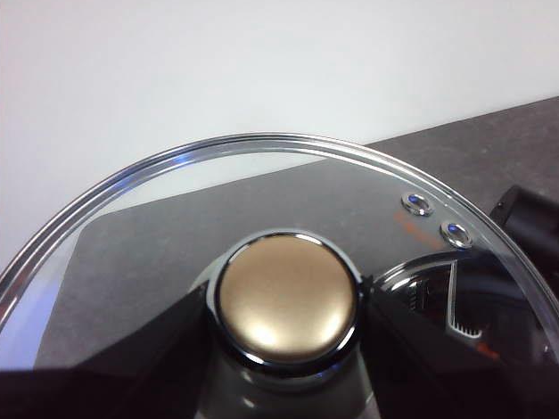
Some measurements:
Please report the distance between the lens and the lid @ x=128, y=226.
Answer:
Close to 839 mm.
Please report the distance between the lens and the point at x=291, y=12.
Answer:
Close to 720 mm.
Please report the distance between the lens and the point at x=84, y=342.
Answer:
Close to 610 mm.
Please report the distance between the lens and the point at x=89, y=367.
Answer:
Close to 77 mm.
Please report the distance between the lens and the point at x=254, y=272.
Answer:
Close to 107 mm.
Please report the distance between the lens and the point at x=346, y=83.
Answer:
Close to 818 mm.
